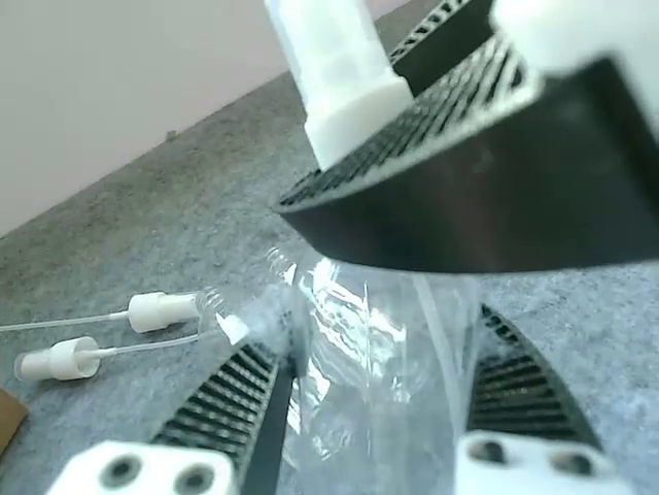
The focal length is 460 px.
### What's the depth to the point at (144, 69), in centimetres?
Approximately 43.6cm.

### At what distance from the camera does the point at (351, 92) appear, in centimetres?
Depth: 8.8cm.

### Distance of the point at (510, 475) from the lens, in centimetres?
7.2cm.

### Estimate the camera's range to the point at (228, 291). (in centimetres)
I'd say 29.4cm.

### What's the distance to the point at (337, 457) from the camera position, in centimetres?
I'd say 11.9cm.

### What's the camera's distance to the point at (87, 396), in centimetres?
It's roughly 25.7cm from the lens.

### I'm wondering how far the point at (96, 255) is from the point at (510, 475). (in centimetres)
Around 35.2cm, point to point.

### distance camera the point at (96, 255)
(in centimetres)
Its depth is about 35.7cm.

